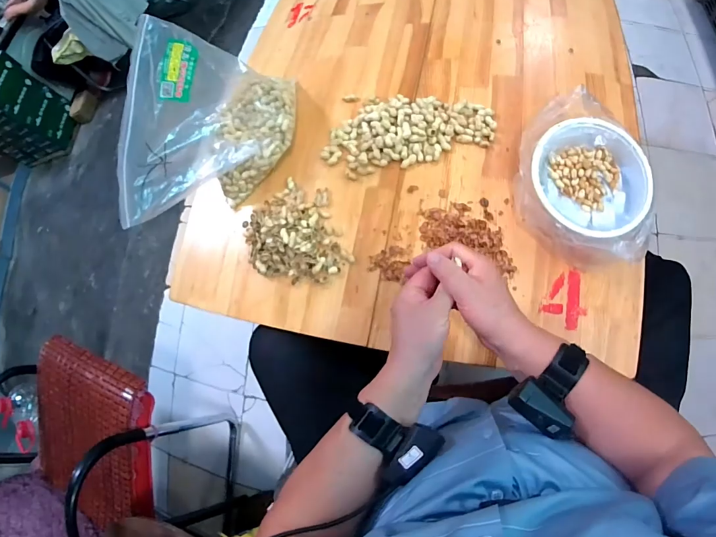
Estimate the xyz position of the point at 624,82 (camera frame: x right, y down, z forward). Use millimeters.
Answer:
(481, -341, 568)

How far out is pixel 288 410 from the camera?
59.9 centimetres

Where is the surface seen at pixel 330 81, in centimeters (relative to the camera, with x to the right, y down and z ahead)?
(-6.0, -35.9, 72.5)

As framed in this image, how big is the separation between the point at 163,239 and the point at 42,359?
688 mm

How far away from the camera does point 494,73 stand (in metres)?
0.634

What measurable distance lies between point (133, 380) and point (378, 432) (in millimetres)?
769

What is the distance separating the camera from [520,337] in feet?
1.272

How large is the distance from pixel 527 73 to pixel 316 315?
55.5 centimetres

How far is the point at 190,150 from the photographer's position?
0.625 m

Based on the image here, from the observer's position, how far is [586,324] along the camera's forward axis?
50.1cm

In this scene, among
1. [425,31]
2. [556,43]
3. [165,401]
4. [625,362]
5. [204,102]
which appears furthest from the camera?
[165,401]

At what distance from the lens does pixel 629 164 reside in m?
0.476

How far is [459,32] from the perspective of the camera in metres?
0.671

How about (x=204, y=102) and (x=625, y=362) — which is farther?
(x=204, y=102)

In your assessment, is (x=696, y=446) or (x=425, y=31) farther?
(x=425, y=31)

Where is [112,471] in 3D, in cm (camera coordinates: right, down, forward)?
(-65.2, 52.9, 81.6)

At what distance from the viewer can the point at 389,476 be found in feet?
1.237

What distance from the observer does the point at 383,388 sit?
16.05 inches

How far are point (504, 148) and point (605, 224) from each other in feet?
0.666

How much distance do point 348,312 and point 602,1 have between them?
849 mm

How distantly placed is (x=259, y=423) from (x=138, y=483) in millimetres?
478

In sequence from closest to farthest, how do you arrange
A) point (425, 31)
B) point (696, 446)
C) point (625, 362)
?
point (696, 446)
point (625, 362)
point (425, 31)

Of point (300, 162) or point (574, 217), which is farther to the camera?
point (300, 162)
